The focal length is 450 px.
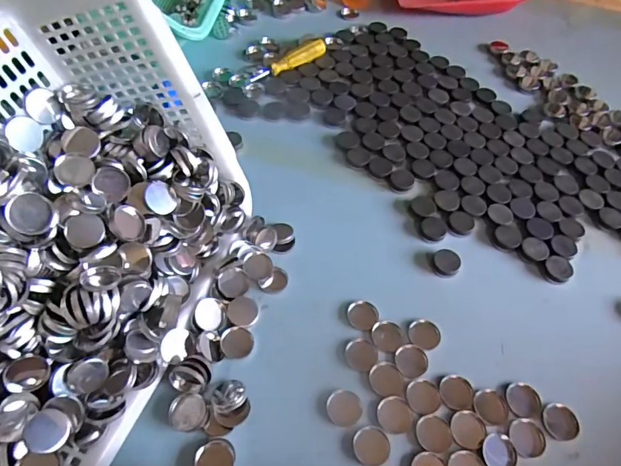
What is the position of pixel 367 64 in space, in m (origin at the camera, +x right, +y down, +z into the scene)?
(0.096, -0.282, 0.751)

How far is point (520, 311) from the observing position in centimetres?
51.9

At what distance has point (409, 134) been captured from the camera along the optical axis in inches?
25.98

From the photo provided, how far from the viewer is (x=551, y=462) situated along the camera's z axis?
42.5 centimetres

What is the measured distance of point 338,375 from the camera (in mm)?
459

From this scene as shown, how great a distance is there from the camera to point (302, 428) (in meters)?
0.434

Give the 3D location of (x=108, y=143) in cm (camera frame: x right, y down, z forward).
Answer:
(-21.0, -9.3, 46.5)

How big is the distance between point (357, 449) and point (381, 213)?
0.952ft

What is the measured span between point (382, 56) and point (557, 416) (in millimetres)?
594

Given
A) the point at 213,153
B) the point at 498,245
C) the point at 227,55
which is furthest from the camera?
the point at 227,55

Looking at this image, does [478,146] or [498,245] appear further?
[478,146]

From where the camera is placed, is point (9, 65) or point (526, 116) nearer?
point (9, 65)

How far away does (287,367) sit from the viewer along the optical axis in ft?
1.522

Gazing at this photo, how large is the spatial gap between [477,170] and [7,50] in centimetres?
55.9

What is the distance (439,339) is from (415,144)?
29.4cm

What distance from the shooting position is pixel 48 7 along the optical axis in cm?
40.0

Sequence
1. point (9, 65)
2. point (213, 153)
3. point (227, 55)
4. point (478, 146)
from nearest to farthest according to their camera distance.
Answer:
point (9, 65) → point (213, 153) → point (478, 146) → point (227, 55)

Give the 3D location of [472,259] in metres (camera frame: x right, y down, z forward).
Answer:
(0.199, 0.032, 0.550)

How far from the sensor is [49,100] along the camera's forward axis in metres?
0.441

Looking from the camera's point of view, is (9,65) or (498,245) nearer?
(9,65)

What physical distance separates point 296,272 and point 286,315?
0.181 feet

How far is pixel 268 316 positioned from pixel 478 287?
0.822ft

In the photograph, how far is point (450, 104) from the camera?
27.89 inches
